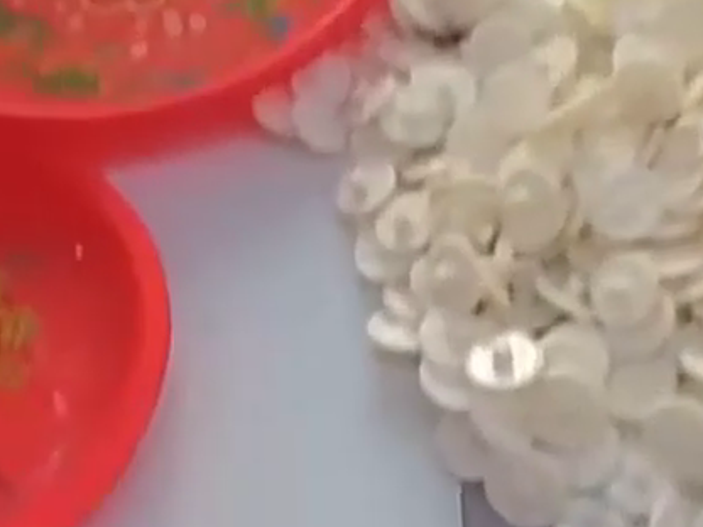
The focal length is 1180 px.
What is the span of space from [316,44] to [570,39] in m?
0.088

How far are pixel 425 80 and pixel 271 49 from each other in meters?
0.058

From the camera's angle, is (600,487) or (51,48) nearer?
(600,487)

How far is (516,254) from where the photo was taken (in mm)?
364

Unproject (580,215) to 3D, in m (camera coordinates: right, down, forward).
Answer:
(0.069, -0.015, 0.361)

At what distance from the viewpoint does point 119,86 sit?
1.360 feet

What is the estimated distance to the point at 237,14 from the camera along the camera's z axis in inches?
16.87

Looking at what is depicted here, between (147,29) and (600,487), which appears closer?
(600,487)

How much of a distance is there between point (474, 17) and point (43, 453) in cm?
20.2

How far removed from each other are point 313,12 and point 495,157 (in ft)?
0.312

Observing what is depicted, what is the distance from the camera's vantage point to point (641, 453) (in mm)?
337

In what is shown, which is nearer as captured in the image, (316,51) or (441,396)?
(441,396)

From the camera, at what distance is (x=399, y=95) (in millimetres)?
394

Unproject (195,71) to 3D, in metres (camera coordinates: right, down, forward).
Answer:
(-0.056, -0.069, 0.418)

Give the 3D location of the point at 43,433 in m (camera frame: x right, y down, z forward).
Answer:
(-0.092, 0.050, 0.352)

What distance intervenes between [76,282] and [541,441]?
0.490 feet

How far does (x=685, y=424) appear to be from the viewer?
326 millimetres

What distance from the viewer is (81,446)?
0.347m

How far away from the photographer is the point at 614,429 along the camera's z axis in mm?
338

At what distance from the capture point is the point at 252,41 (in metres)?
0.421

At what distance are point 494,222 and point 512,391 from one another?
0.056 meters
